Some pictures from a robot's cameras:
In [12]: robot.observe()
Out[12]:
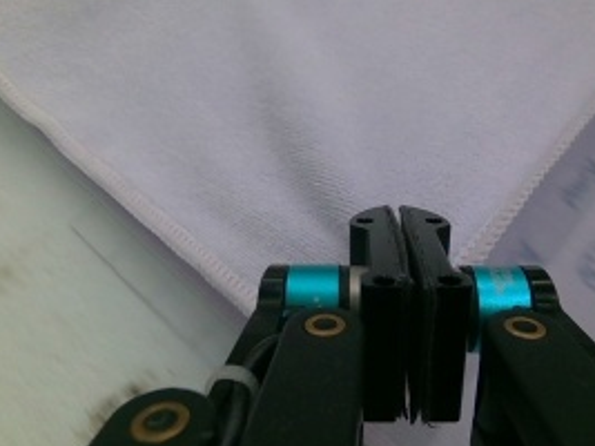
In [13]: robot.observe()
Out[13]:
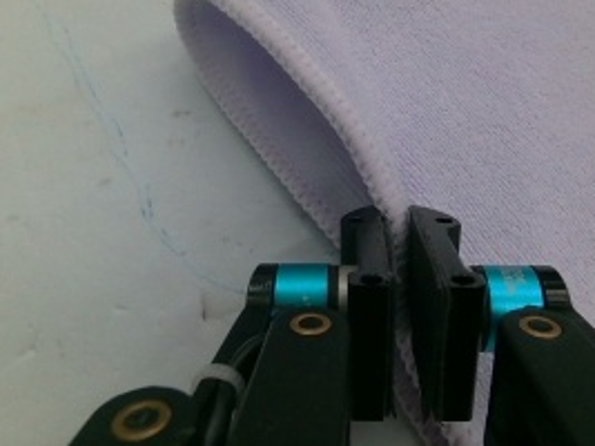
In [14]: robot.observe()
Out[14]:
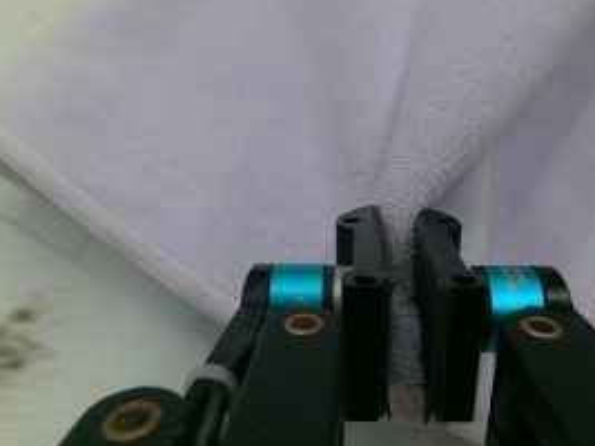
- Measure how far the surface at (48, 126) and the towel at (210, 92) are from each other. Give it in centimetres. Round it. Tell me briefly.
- Looks like 5 cm.
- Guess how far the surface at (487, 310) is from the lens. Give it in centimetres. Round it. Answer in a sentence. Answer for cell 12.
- Its depth is about 8 cm.
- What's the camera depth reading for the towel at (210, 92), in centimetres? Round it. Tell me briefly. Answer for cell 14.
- Somewhere near 18 cm.
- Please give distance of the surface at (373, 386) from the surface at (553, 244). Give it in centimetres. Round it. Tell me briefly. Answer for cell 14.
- Roughly 8 cm.
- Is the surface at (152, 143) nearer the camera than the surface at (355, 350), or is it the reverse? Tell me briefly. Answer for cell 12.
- The surface at (355, 350), by the look of it.
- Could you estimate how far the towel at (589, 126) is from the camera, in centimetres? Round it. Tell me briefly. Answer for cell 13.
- 13 cm.
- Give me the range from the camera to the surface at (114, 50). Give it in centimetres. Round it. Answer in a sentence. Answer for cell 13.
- The depth is 14 cm.
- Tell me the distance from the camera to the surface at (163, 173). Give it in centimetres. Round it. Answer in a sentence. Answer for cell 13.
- It's about 13 cm away.
